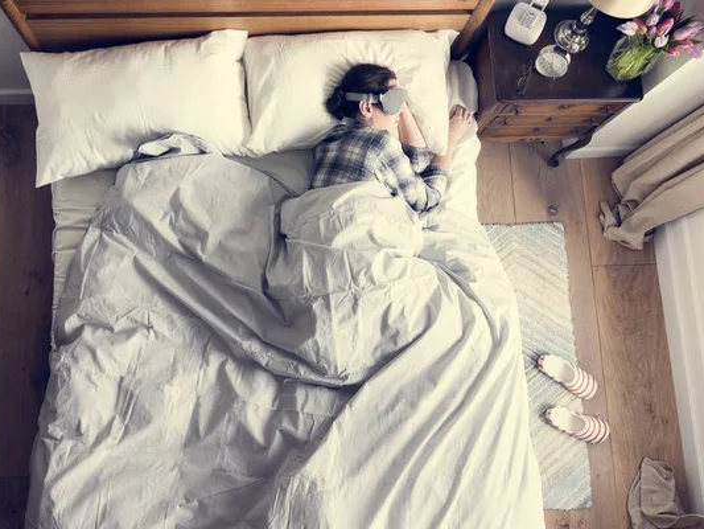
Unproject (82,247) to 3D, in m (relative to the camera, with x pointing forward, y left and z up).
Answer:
(1.55, 0.65, 0.04)

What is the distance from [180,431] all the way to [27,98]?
128 cm

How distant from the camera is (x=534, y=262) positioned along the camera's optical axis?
2162mm

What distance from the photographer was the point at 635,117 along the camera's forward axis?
202 centimetres

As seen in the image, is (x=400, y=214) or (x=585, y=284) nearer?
(x=400, y=214)

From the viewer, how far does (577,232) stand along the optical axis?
7.25 feet

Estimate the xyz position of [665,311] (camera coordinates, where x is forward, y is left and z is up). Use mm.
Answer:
(2177, -1049, -157)

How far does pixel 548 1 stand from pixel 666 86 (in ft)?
1.34

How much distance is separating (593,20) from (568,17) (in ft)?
0.23

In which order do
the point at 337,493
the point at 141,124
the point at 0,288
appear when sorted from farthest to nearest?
the point at 0,288, the point at 141,124, the point at 337,493

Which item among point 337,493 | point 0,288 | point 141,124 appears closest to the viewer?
point 337,493

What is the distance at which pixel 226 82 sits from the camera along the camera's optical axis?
1.67 meters

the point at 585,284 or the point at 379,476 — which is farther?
the point at 585,284

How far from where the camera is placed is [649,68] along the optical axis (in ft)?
5.82

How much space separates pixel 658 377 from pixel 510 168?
844mm

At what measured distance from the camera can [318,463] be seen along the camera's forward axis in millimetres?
1346

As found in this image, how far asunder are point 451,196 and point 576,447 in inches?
35.7

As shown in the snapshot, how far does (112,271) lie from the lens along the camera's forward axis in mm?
1517

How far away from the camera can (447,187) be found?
6.03 ft

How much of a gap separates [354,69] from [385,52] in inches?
4.4

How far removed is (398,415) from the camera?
4.68ft

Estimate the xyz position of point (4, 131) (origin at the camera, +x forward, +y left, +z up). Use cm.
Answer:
(205, 111, 43)

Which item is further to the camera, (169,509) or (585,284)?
(585,284)
